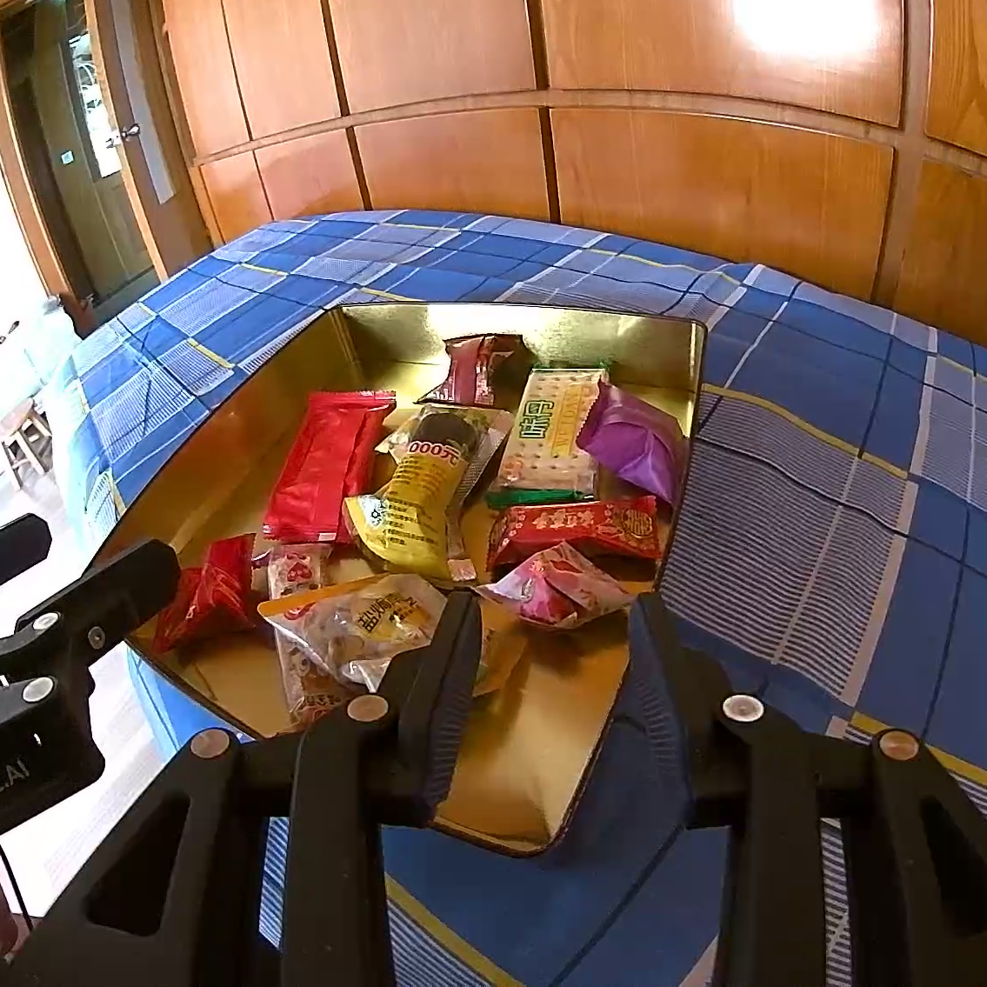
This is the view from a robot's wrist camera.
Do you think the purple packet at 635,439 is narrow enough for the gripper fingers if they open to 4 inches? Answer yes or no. Yes
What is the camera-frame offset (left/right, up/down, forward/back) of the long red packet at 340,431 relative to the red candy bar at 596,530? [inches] Left: 6 inches; up: 2 inches; forward: 3 inches
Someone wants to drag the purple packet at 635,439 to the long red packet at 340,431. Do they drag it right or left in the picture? Left
